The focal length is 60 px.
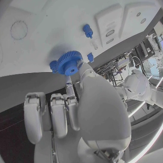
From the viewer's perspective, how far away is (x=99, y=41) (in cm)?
14.7

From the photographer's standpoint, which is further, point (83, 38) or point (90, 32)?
point (83, 38)

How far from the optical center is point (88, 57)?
197 mm

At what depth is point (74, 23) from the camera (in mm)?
75

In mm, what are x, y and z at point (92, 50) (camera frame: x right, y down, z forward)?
(37, -84, 186)

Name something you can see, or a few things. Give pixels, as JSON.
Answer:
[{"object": "gear", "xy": [70, 63]}]

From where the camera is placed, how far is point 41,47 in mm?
82

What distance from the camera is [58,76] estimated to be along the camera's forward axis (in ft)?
0.844

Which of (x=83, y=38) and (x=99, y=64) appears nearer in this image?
(x=83, y=38)

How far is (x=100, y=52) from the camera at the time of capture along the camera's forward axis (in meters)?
0.220

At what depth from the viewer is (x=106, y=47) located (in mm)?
195

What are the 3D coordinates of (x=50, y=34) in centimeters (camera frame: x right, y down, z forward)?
(-4.8, -5.8, 7.3)

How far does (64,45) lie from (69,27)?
0.036 meters

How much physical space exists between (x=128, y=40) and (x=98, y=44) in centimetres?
19.4

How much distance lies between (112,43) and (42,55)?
22.1 centimetres

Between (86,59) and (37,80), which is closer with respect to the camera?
(37,80)

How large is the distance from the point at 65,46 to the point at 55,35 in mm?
37

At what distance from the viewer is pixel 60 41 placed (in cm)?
9.5
